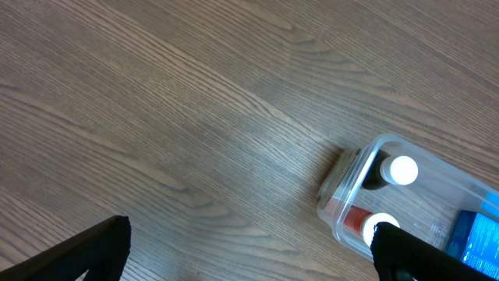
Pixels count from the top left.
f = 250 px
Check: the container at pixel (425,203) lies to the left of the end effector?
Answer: No
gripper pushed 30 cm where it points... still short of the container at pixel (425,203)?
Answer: No
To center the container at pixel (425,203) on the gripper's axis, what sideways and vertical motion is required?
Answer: 26.1 cm to the right, then 17.6 cm down
